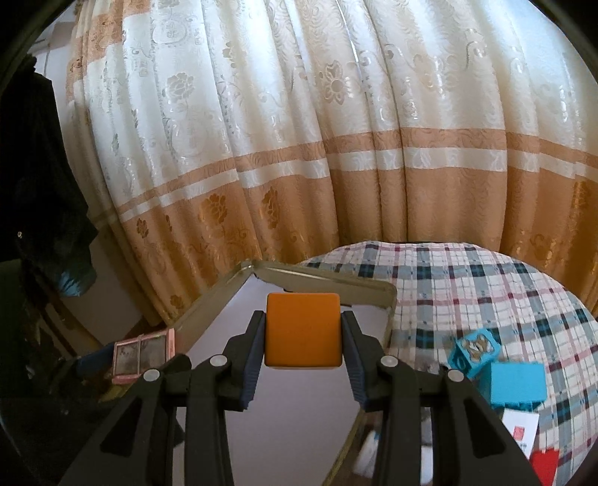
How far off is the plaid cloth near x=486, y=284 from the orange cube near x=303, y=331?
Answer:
26.6 cm
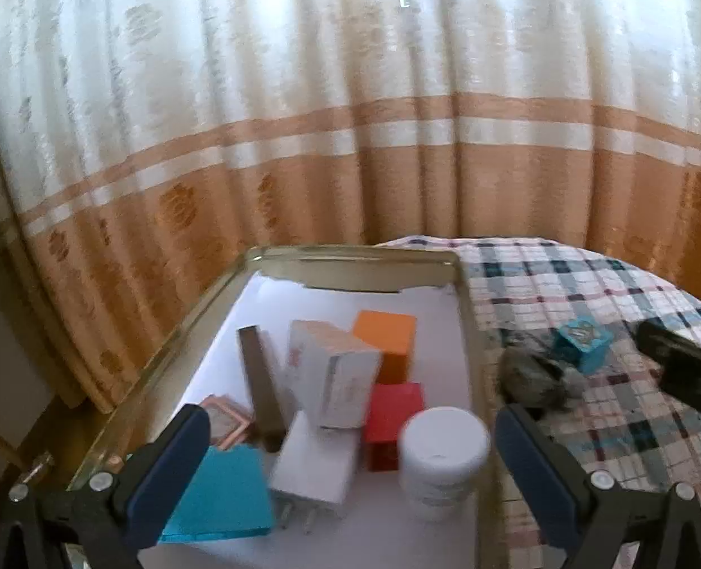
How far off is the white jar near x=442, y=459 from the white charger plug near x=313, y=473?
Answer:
6.7 cm
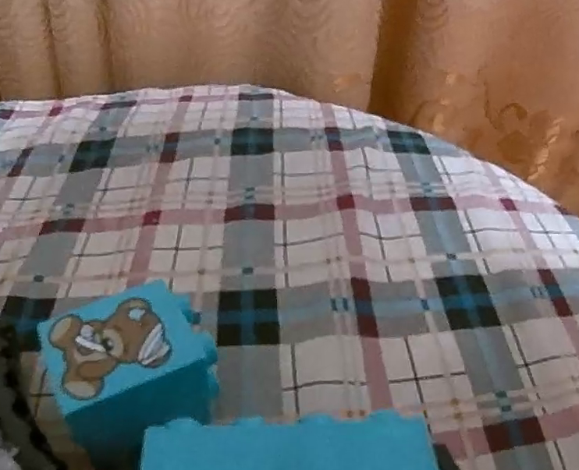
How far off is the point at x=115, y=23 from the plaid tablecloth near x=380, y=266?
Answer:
25.2 cm
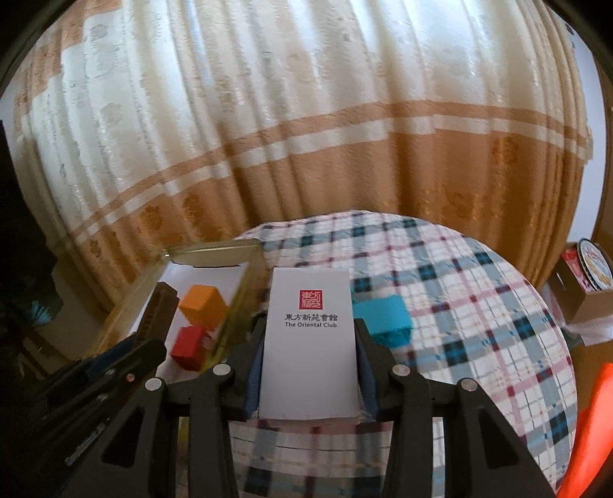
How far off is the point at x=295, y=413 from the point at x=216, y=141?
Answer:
47.9 cm
